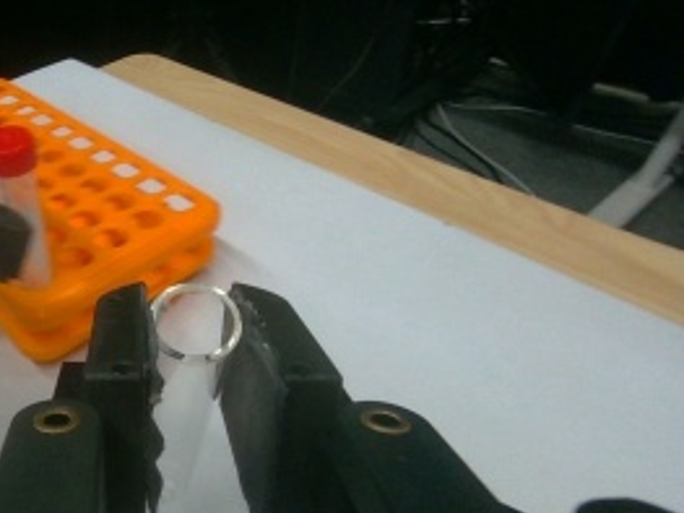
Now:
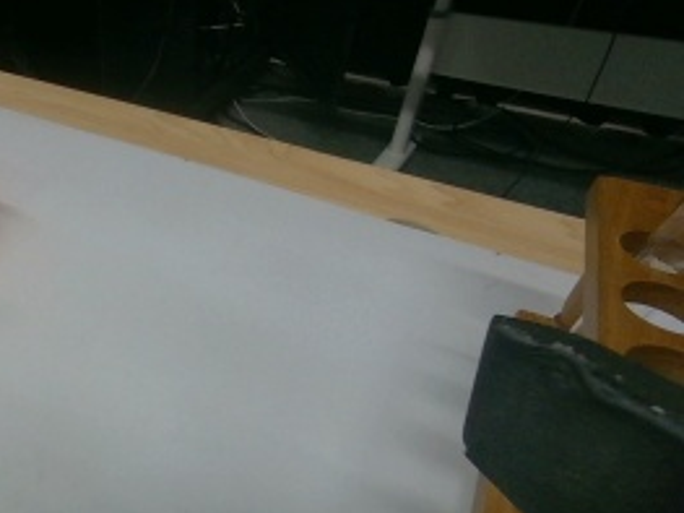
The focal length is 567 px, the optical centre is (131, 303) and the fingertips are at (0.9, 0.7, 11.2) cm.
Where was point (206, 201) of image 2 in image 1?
[474, 284]
